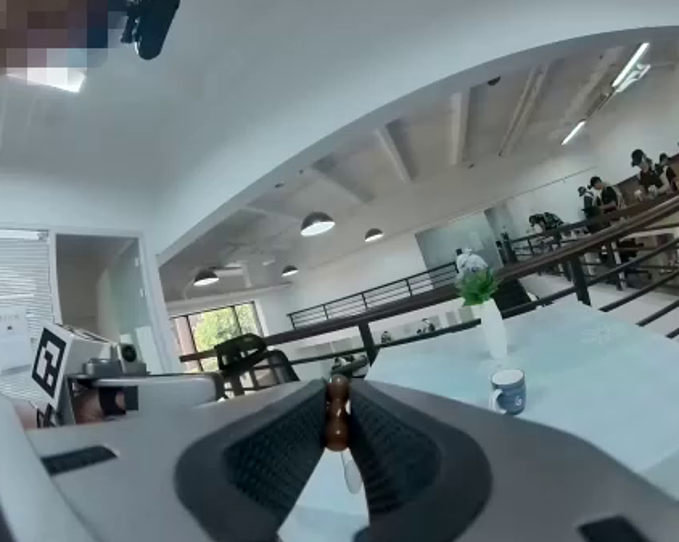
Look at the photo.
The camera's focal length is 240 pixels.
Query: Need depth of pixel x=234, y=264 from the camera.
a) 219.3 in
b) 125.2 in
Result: a
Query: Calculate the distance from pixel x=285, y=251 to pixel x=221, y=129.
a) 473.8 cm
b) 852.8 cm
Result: a
